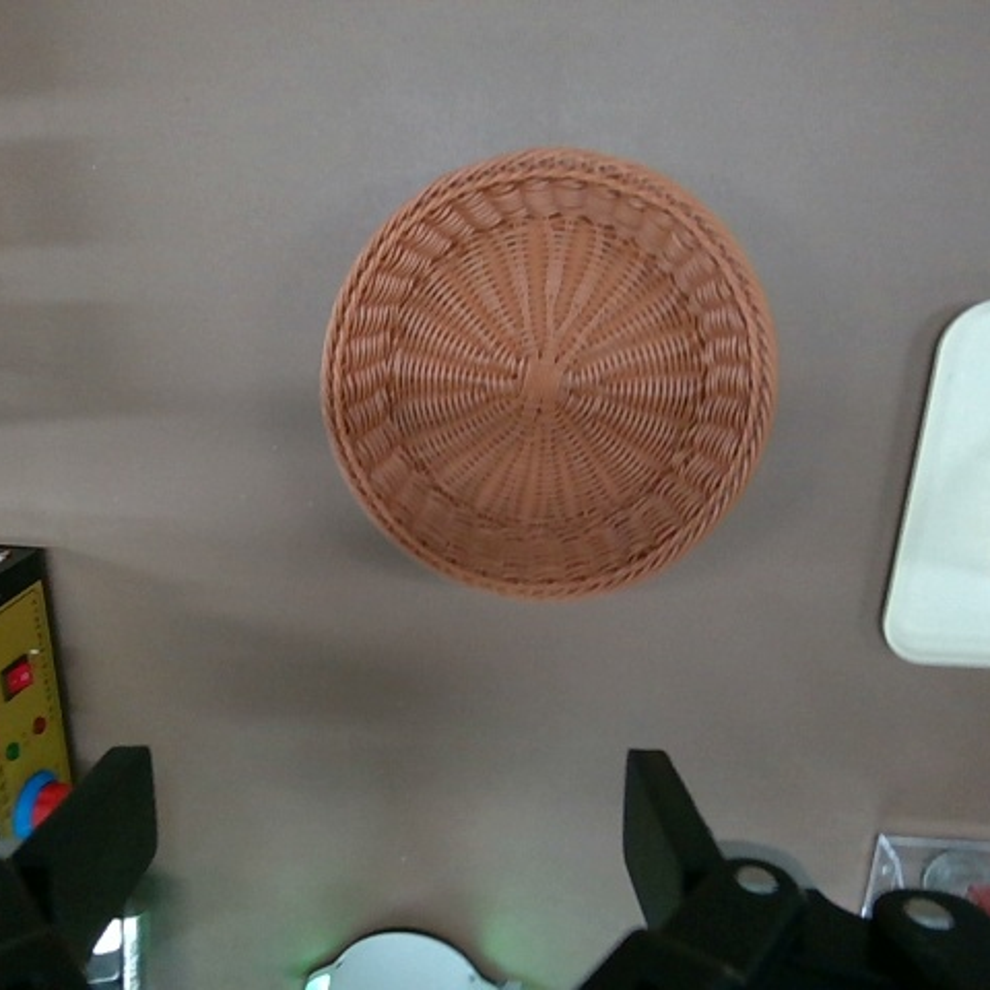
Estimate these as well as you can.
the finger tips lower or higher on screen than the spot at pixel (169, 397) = lower
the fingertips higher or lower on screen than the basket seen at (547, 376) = lower
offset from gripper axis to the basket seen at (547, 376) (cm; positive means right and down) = [7.9, -7.5]
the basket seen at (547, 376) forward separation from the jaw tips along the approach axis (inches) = 16.2
